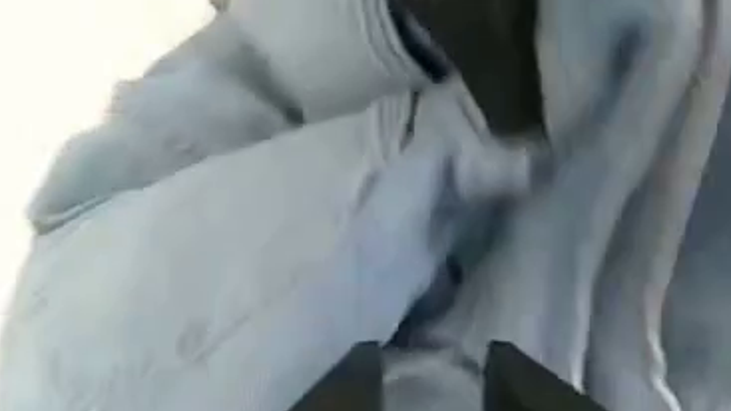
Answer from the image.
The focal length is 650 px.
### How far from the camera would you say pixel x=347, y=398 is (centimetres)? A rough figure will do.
Maybe 8 cm.

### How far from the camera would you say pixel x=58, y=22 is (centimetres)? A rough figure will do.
Maybe 41 cm.

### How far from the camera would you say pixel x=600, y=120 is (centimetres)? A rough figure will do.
Maybe 13 cm.

